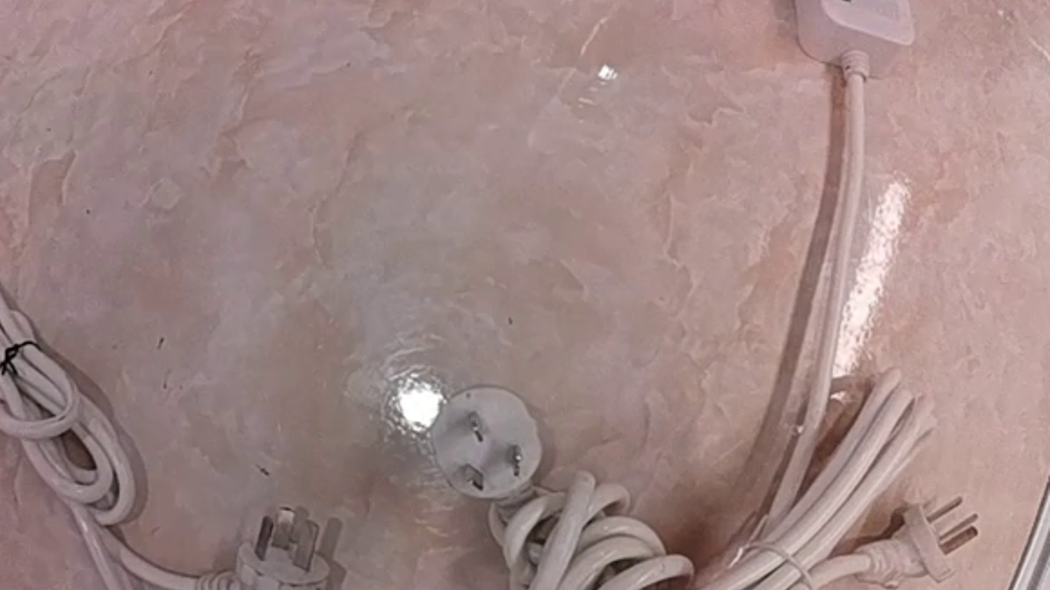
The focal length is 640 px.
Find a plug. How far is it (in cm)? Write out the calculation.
Location: (484, 431)
Edge pixels: (475, 387), (497, 497)
Apparent span = √((497 − 475)² + (497 − 387)²) = 112 px
True span ≈ 3.5 cm
Distance = focal length × true span / apparent span = 640 × 3.5 / 112 = 20.0 cm
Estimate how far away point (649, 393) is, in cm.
23.7
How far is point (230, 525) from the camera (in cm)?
24.4
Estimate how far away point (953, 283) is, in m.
0.230
